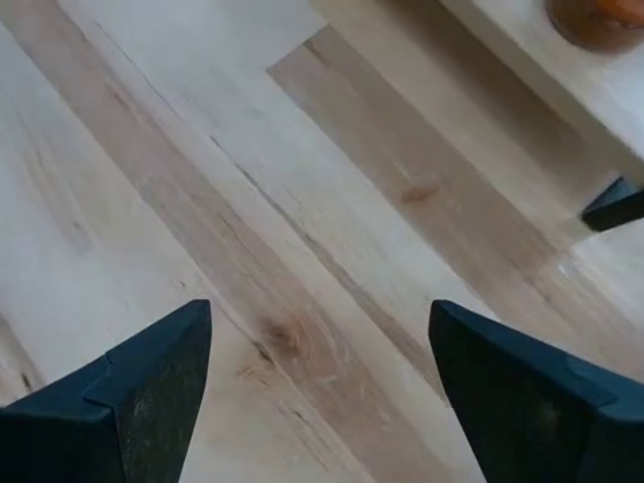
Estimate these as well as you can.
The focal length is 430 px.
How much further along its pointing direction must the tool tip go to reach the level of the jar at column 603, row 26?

3.2 in

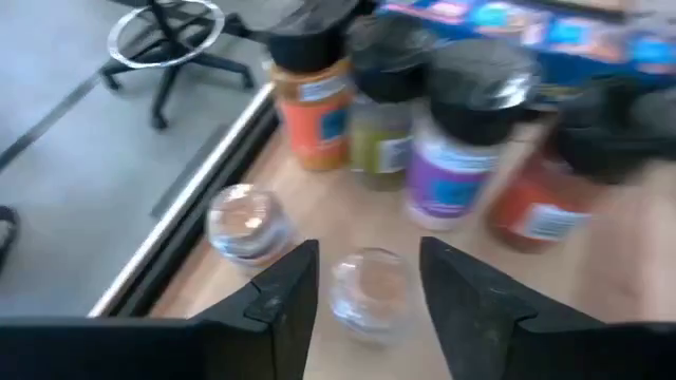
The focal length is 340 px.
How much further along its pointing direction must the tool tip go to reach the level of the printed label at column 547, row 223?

2.7 in

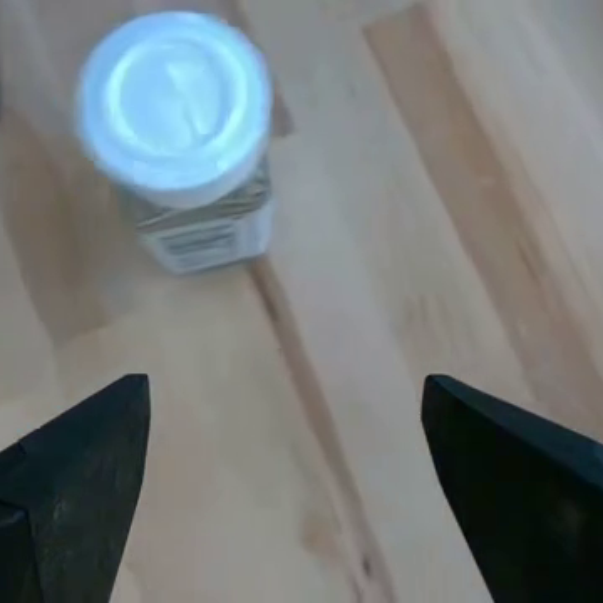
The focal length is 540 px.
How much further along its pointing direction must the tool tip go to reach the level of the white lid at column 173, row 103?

1.4 in

